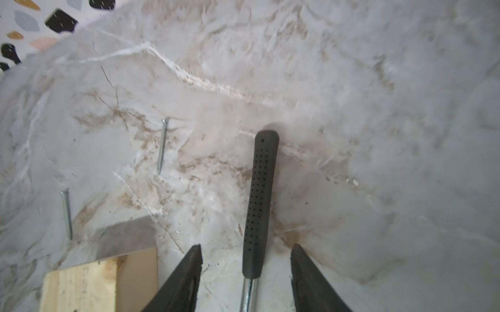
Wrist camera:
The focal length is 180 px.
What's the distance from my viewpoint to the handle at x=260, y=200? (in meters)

approximately 0.14 m

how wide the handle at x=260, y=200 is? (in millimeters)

approximately 17 mm

